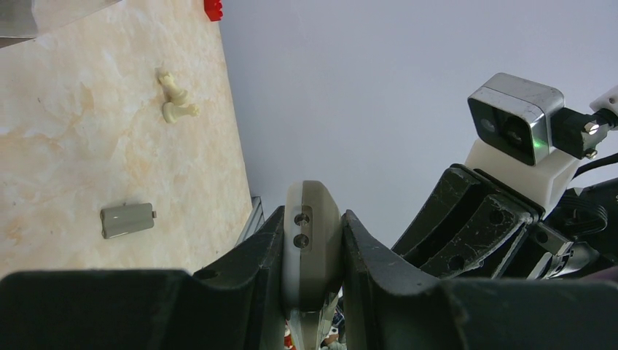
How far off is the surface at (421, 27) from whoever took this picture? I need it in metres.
The distance from the camera to the surface at (421, 27) is 0.665 metres.
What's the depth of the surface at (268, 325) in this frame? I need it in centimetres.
Measured from the camera, the surface at (268, 325) is 7.8 centimetres away.
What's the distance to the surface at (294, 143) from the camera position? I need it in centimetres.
The camera is separated from the surface at (294, 143) by 74.2 centimetres.
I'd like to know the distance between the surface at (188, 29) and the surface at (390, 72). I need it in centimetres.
The straight-line distance between the surface at (188, 29) and the surface at (390, 72) is 42.1 centimetres.
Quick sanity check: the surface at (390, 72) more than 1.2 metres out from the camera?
no
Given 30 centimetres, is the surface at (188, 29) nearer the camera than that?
no
